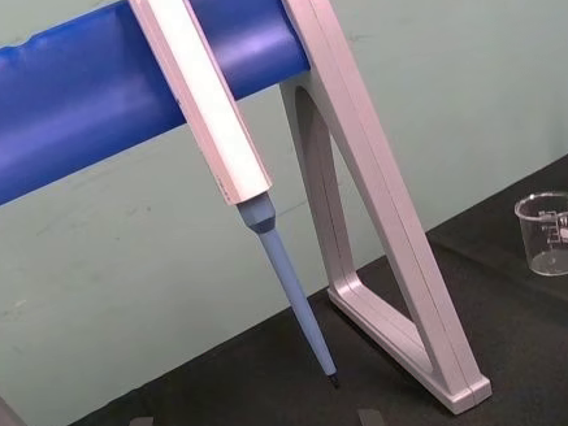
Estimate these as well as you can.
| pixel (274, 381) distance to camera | 36 cm |
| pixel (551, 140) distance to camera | 95 cm |
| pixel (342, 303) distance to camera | 40 cm |
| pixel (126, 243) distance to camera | 68 cm |
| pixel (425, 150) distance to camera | 84 cm |
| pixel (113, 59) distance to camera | 24 cm |
